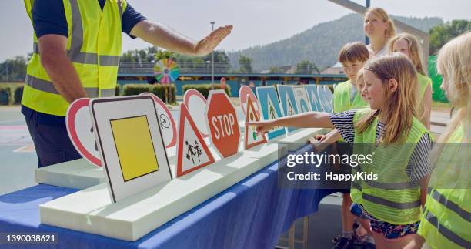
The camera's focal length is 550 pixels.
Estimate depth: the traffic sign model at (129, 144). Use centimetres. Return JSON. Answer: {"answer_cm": 214.9}
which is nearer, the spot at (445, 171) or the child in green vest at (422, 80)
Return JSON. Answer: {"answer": "spot at (445, 171)"}
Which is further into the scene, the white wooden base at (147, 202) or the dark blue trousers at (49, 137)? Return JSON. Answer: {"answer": "dark blue trousers"}
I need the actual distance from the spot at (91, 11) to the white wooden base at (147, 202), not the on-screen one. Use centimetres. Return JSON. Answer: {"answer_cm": 109.3}
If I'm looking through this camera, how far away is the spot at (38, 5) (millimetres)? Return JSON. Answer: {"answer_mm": 2546}
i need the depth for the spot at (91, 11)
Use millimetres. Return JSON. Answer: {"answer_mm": 2671}
